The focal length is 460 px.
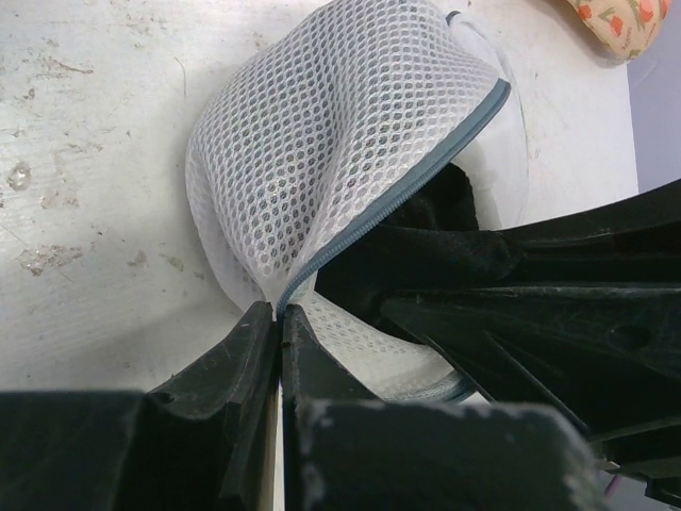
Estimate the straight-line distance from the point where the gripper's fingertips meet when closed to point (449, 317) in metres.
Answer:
0.058

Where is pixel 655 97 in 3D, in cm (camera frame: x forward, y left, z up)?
(59.5, -38.0, 19.1)

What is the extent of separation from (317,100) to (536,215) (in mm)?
327

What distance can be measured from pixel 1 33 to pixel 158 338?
13.3 centimetres

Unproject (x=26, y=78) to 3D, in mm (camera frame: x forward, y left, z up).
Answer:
(164, 120, 68)

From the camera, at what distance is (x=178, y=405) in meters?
0.068

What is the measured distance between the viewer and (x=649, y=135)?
610mm

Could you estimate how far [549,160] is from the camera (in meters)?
0.443

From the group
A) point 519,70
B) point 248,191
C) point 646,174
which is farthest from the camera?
point 646,174

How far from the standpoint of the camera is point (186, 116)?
20.7 centimetres

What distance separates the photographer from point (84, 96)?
0.583 feet

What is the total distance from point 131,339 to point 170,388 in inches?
5.04

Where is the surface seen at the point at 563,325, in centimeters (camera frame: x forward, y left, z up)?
(14.3, -6.6, -2.1)

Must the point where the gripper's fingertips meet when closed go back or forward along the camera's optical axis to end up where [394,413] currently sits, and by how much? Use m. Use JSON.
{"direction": "back", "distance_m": 0.115}

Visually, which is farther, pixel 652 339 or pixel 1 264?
pixel 1 264

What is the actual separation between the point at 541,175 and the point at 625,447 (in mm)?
319

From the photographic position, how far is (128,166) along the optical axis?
0.189 m

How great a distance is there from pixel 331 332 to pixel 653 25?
1.755 ft

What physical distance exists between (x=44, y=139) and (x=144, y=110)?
43mm

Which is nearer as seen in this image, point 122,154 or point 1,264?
point 1,264

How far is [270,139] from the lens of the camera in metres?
0.155

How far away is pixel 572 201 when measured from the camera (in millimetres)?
473

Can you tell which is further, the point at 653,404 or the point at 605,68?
the point at 605,68

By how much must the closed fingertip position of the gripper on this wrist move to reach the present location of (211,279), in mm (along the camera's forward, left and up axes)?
(67, 42, 7)

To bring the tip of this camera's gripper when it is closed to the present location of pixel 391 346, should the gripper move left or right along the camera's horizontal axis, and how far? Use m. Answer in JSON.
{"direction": "right", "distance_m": 0.039}

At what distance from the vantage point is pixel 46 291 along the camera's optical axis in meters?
0.168

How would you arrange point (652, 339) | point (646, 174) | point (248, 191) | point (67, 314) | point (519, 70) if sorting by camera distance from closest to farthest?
point (652, 339), point (248, 191), point (67, 314), point (519, 70), point (646, 174)
